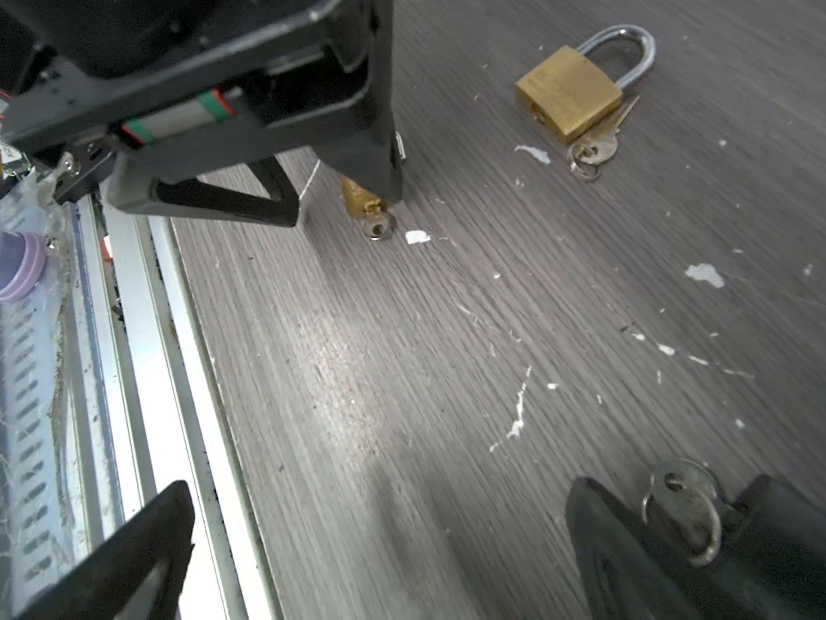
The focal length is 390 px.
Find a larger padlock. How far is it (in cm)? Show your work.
Position in the image: (568, 95)
Edge pixels: (535, 118), (648, 32)
Size in pixels = sqrt((648 - 535)^2 + (118 - 32)^2) = 142 px
Physical size: about 5.8 cm
Distance from the camera = focal length * physical size / size in pixels = 390 * 5.8 / 142 = 15.9 cm
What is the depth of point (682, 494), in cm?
11.6
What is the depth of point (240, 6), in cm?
7.9
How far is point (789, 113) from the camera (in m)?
0.141
